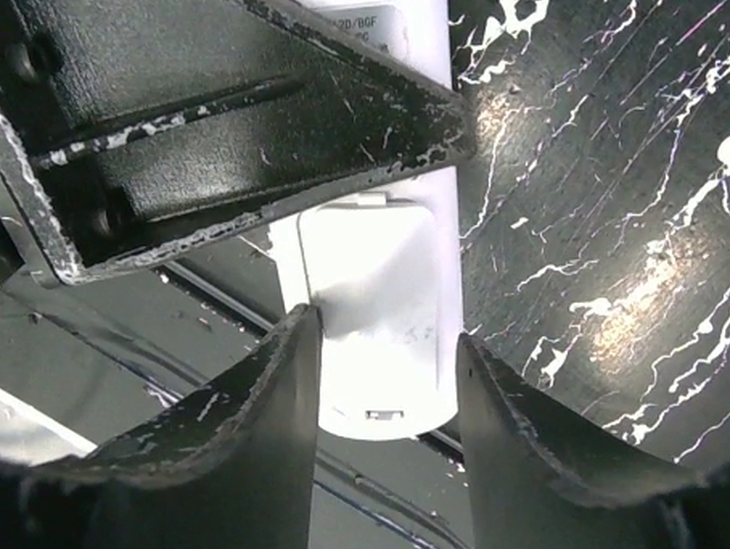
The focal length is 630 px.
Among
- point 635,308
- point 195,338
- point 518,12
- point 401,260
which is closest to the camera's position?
point 401,260

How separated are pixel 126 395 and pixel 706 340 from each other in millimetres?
325

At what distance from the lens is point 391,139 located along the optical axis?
0.401 feet

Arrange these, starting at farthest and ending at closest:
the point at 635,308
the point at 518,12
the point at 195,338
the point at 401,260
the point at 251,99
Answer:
the point at 195,338, the point at 635,308, the point at 518,12, the point at 401,260, the point at 251,99

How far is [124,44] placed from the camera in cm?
11.3

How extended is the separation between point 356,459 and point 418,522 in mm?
57

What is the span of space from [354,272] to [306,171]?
0.03 meters

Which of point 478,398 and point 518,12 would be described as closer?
point 478,398

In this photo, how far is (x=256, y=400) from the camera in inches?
4.05

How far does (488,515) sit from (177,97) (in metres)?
0.09

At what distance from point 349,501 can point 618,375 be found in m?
0.17

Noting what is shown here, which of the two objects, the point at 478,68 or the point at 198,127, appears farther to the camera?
the point at 478,68

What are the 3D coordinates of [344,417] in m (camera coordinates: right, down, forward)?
(-0.005, 0.037, 0.165)

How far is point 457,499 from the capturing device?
37.3cm

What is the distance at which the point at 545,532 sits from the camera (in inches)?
2.94

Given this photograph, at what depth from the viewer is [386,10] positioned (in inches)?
4.70

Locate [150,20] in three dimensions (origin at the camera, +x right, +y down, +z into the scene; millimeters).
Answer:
(-38, -44, 111)

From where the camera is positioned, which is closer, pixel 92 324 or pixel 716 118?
pixel 716 118

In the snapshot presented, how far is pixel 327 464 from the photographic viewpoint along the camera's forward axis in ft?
1.24

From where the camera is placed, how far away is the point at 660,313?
323 millimetres

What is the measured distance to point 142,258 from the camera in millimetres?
119

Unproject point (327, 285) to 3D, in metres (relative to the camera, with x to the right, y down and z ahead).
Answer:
(-0.008, 0.003, 0.145)

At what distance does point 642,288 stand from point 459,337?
0.671ft
